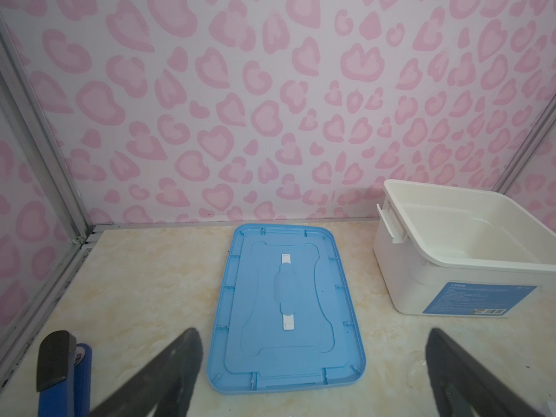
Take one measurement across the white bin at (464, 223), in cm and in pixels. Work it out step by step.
Actual span: about 28.0 cm
Edges: (478, 316), (491, 191)
Apparent span = sqrt((491 - 478)^2 + (316 - 191)^2) = 126 px
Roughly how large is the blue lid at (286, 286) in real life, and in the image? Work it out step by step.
Actual span: about 33.0 cm
Edges: (286, 225), (286, 390)
Apparent span = 390 - 225 = 165 px
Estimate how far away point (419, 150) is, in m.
0.653
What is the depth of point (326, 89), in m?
0.509
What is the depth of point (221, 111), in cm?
48.2
